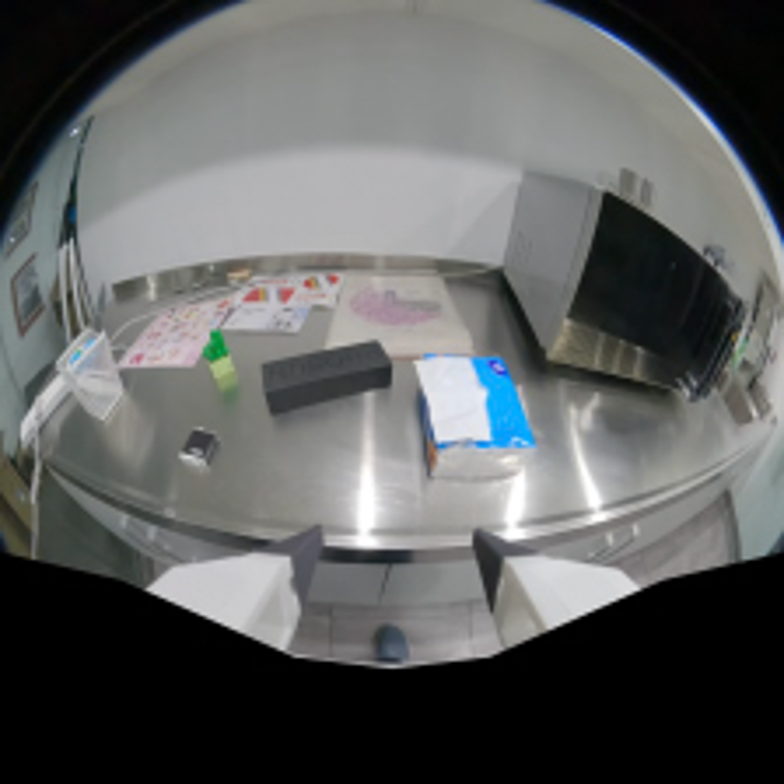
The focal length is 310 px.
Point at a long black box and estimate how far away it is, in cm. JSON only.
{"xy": [327, 376], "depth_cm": 34.8}
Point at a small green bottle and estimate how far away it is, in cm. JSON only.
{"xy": [218, 358], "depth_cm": 37.3}
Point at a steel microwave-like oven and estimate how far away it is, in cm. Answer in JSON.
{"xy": [621, 288], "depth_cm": 41.5}
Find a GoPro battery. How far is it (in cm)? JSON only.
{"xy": [197, 446], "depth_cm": 28.7}
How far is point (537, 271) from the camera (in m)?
0.453
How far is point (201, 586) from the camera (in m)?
0.063
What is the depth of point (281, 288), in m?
0.579
